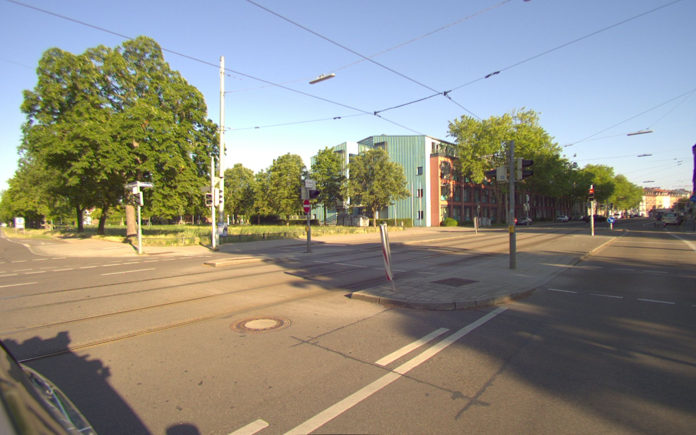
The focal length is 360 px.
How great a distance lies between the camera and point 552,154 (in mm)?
54662

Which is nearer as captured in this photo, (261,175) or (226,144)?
(226,144)

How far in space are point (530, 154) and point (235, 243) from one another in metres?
43.3

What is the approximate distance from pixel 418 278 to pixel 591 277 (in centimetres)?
435

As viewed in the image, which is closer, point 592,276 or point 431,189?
point 592,276

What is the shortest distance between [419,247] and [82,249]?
17.8m

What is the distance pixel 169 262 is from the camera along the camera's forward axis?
13.6m

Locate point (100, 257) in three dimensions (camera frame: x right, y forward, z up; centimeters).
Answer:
(-1101, 1644, -181)

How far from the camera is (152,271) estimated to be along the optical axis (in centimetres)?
1085

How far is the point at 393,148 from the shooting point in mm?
57338

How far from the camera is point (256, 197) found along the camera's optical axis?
51.7 m

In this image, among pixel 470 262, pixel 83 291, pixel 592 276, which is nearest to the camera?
pixel 83 291

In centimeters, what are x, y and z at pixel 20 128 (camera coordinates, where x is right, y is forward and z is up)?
(-1768, 1985, 471)

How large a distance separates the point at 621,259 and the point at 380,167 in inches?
1130

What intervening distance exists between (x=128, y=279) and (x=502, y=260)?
37.6ft

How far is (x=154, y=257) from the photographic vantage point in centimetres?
1605

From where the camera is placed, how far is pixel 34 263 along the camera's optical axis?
14351mm

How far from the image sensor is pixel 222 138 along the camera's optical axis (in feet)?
75.6

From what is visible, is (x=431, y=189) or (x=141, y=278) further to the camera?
(x=431, y=189)

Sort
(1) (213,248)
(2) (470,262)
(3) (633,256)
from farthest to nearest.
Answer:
1. (1) (213,248)
2. (3) (633,256)
3. (2) (470,262)

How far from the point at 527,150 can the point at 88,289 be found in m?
51.9

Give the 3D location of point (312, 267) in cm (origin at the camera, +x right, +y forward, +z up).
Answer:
(-94, 1117, -154)

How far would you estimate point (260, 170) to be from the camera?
60075mm
